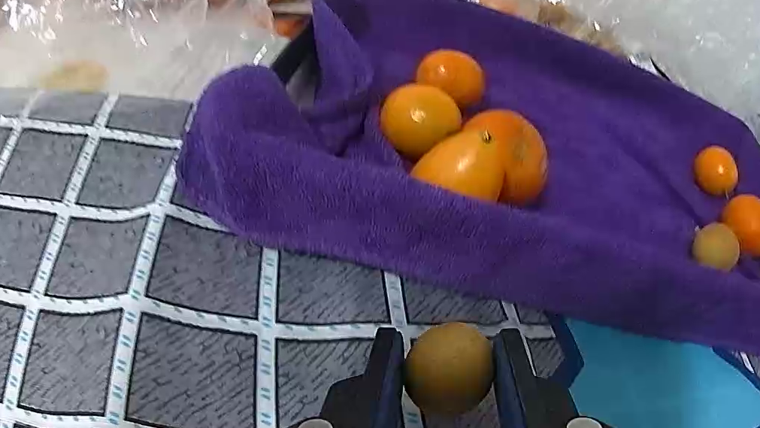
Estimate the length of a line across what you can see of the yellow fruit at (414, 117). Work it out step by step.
Physical span ≈ 3.1 cm
Edge pixels: (386, 138), (447, 94)
Span in pixels = √((447 − 386)² + (138 − 94)²) = 75 px
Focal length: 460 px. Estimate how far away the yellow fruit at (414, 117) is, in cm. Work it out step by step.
Depth = focal length × physical span ÷ span in pixels = 460 × 3.1 ÷ 75 = 19.0 cm
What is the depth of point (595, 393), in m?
0.151
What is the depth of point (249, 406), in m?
0.113
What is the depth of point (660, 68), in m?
0.344
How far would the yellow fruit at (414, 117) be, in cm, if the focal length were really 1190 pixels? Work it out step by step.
Depth = focal length × physical span ÷ span in pixels = 1190 × 3.1 ÷ 75 = 49.2 cm
